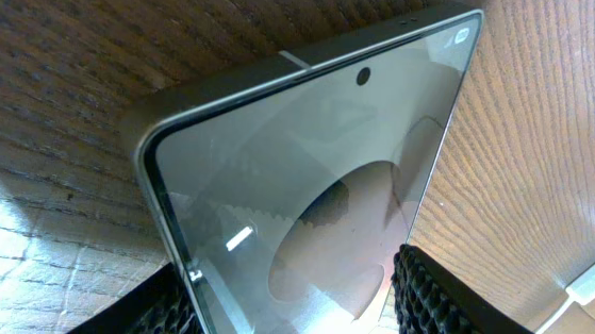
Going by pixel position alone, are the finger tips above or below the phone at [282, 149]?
below

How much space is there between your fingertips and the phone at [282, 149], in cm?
4.2 centimetres

